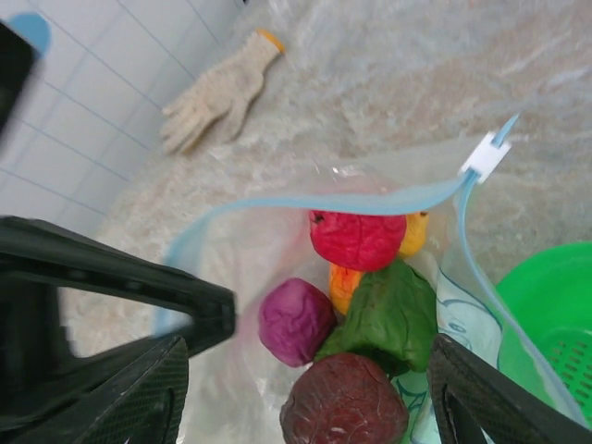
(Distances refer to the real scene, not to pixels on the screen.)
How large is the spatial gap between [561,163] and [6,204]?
2.244 feet

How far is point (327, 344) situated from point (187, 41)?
57.5cm

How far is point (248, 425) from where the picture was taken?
358mm

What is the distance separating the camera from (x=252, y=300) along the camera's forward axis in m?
0.406

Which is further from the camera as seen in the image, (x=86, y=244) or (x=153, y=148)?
(x=153, y=148)

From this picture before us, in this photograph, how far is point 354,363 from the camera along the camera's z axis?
0.233m

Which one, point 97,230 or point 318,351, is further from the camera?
point 97,230

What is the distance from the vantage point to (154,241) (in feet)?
1.656

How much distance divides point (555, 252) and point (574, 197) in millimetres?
125

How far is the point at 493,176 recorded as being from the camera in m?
0.346

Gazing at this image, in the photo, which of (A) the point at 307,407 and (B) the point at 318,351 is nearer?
(A) the point at 307,407

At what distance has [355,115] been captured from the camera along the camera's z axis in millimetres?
439

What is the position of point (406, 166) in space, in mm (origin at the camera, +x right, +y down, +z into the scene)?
(114, -59, 385)

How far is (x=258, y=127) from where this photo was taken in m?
0.500

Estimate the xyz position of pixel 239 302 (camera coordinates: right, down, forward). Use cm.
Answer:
(-6.9, 9.1, 41.3)

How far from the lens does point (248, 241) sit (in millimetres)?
436

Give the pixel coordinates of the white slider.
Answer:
(486,157)

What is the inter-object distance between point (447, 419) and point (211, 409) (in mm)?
358
